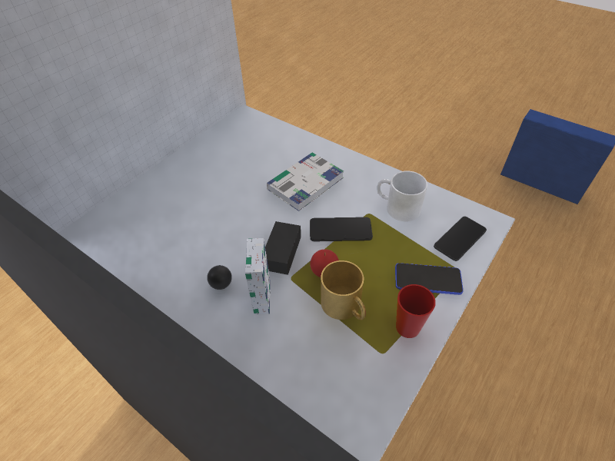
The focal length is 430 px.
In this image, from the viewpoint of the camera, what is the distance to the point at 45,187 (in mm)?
1063

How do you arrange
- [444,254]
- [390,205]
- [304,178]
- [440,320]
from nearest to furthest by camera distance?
[440,320] < [444,254] < [390,205] < [304,178]

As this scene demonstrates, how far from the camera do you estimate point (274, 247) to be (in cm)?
104.2

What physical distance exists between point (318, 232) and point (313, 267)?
0.142 m

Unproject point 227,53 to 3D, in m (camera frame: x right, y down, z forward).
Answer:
(-0.251, -0.559, 1.365)

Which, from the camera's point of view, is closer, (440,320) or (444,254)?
(440,320)

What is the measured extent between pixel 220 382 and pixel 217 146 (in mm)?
1141

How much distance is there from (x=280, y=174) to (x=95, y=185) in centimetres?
50.5

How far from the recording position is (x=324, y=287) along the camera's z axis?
905mm

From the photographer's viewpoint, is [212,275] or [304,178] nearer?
[212,275]

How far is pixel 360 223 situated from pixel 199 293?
446 mm

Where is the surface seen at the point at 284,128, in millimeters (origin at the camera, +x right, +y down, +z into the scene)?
(-78, -338, 1435)

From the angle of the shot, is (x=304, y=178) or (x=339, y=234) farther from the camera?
(x=304, y=178)

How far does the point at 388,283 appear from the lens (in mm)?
1022

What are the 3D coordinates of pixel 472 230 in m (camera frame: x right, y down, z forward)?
(0.425, -0.001, 1.114)

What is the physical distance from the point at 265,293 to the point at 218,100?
2.582 feet

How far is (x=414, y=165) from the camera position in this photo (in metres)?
2.678

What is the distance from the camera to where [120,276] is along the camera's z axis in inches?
41.33

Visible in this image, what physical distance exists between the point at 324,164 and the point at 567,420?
1393mm

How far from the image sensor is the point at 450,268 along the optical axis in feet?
3.398

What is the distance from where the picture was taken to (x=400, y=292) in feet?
2.870

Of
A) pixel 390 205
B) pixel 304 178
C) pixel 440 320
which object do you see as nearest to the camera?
pixel 440 320

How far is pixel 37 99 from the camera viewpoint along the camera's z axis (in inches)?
37.69
